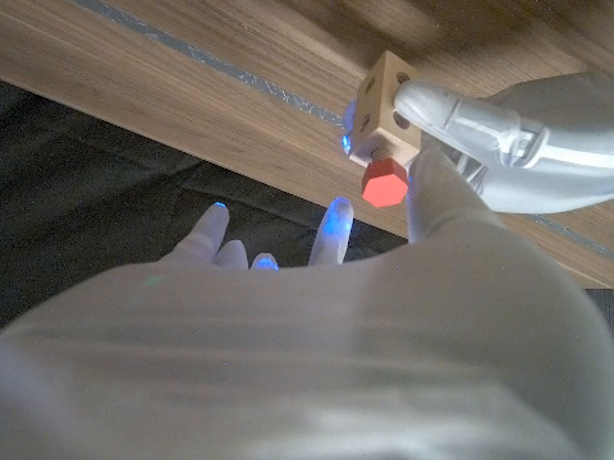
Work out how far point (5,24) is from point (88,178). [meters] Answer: My estimate is 0.206 meters.
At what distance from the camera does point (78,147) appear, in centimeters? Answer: About 48.2 centimeters from the camera.
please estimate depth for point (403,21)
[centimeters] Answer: Close to 24.9 centimeters.
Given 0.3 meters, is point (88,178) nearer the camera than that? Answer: Nope
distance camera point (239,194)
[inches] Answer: I'd estimate 22.7 inches.
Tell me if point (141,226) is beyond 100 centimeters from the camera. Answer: Nope
